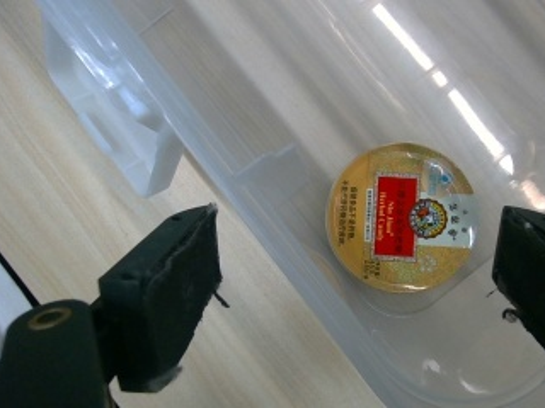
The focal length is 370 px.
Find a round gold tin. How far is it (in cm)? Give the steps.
Position in the image: (402, 218)
Endpoints: (327, 217), (476, 217)
Span in pixels = 476 - 327 = 149 px
True span ~ 6.8 cm
Distance from the camera = focal length * true span / span in pixels = 370 * 6.8 / 149 = 16.9 cm
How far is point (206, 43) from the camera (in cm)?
20.1
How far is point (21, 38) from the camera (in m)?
0.20
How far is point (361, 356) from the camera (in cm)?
19.3
